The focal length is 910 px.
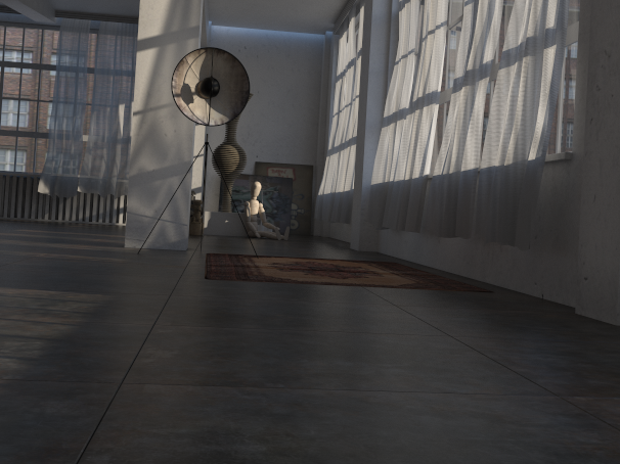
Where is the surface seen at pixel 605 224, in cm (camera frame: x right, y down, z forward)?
(141, -4, 429)

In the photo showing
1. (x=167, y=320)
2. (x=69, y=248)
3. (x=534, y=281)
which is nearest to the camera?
(x=167, y=320)

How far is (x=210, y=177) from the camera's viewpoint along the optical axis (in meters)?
17.8

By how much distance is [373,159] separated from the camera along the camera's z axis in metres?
11.2

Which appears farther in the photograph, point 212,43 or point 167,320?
point 212,43

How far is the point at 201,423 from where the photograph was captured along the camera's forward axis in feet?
6.06

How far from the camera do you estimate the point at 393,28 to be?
36.3ft

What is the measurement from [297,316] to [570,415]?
184 cm

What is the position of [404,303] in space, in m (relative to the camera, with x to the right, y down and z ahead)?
(0.49, 0.37, 4.67)

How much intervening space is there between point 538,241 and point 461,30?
251 centimetres

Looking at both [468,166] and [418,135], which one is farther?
[418,135]

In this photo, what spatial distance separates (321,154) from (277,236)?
4.27 metres

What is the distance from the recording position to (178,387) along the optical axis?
86.5 inches

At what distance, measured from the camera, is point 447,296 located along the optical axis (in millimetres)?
5181

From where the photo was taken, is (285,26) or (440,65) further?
(285,26)

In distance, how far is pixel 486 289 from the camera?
5.83 m

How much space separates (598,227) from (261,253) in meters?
5.05

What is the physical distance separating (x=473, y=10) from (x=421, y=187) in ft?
5.59

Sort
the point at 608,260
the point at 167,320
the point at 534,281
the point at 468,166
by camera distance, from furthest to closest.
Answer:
the point at 468,166 > the point at 534,281 > the point at 608,260 > the point at 167,320

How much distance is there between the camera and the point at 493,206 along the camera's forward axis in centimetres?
570

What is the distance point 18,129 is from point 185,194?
9628 millimetres

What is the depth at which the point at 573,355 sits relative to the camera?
3.09 metres

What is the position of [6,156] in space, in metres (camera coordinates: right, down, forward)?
(-5.74, -1.43, 17.35)
